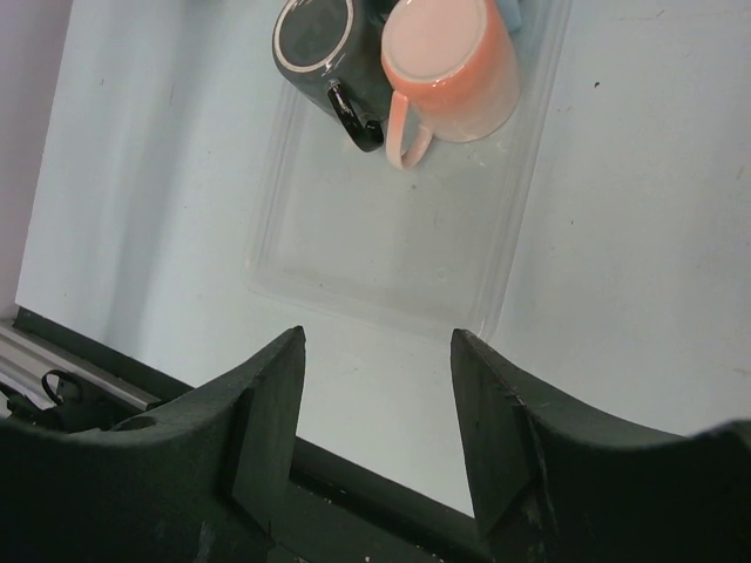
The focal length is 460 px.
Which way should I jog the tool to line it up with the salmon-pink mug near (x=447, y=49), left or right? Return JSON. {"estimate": "right"}
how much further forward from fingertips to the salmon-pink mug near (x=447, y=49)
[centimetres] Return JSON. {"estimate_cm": 22.1}
